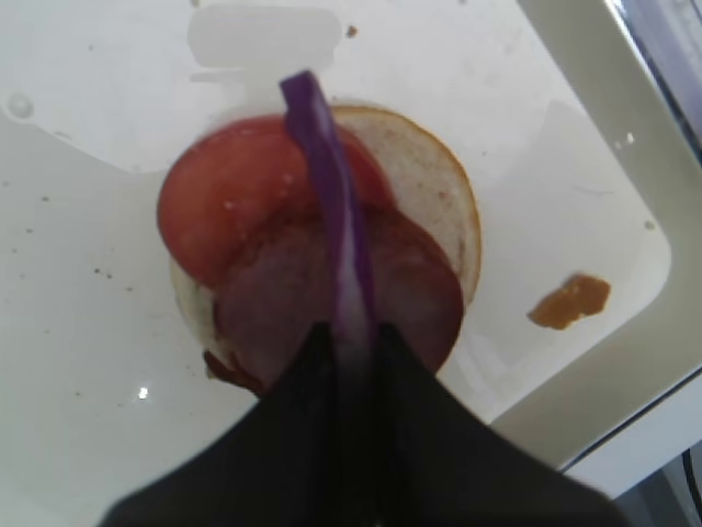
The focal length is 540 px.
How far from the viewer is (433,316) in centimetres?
13.1

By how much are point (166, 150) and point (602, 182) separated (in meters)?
0.13

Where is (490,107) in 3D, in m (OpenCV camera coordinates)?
(0.039, -0.037, 0.151)

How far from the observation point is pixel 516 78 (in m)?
0.15

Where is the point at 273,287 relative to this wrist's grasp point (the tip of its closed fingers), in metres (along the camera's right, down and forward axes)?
(-0.019, -0.017, 0.002)

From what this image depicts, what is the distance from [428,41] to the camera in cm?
14.3

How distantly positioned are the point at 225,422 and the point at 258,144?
99mm

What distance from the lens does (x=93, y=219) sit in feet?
0.49

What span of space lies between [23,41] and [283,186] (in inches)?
2.88

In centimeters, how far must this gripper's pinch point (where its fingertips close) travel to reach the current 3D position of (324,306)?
1.4

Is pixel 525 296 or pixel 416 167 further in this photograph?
pixel 525 296

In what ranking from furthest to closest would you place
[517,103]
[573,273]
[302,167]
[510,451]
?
[573,273] > [517,103] > [302,167] > [510,451]

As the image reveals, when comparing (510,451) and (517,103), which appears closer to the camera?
(510,451)

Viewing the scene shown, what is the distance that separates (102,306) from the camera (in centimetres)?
15.8

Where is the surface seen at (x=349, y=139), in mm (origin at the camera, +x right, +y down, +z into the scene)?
(-1, -24, 130)

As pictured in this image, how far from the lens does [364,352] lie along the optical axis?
0.334 ft

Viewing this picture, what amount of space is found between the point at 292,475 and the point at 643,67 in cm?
12.7

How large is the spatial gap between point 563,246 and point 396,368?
9.7 centimetres

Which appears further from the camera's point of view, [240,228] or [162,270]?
[162,270]

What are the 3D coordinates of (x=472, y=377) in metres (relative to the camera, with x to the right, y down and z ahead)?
(0.040, 0.047, 0.182)

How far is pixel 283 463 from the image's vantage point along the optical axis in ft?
0.21

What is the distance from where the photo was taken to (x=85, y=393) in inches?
6.56

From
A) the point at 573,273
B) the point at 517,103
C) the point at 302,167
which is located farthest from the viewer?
the point at 573,273

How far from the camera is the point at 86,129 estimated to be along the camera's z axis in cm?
14.0

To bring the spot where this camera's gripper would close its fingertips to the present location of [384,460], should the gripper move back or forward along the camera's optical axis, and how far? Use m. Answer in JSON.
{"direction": "back", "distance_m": 0.027}

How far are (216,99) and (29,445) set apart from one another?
0.12 metres

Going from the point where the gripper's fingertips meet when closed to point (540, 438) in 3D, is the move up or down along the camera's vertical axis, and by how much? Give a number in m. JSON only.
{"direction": "down", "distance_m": 0.038}
